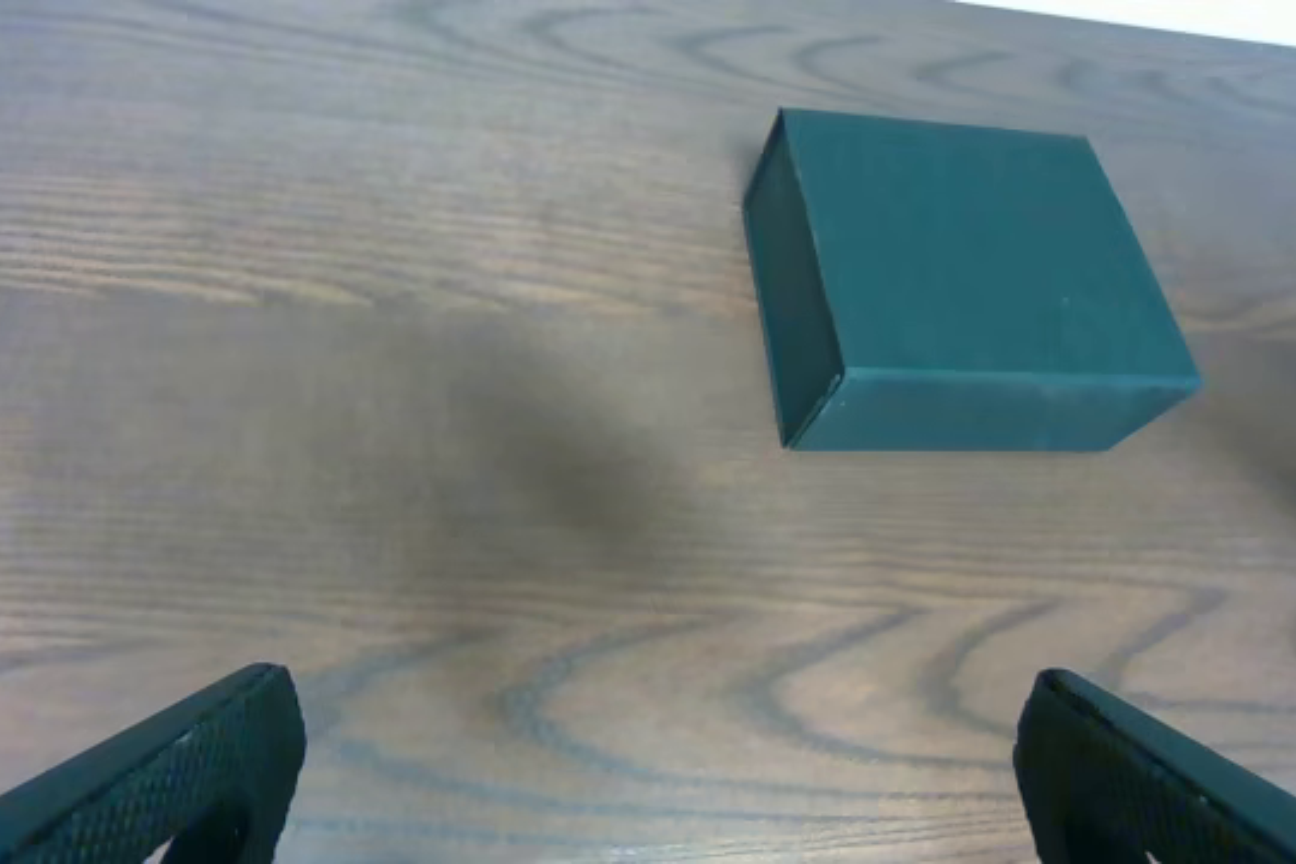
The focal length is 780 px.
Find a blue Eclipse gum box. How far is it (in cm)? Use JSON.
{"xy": [966, 313], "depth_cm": 38.9}
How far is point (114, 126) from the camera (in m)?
0.448
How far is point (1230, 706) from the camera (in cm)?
41.3
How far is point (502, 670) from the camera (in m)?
0.353
